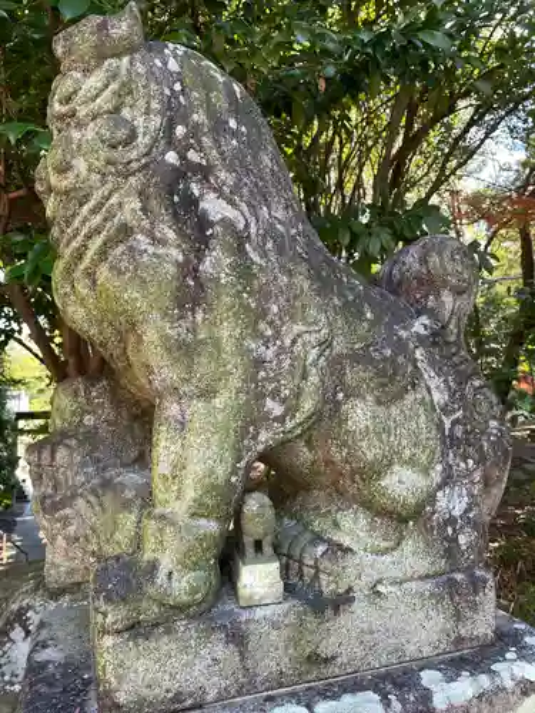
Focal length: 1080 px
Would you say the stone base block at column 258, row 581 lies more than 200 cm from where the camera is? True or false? False.
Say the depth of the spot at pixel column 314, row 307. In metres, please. 1.65 m.
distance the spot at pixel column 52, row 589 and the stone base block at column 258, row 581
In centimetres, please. 41 cm.
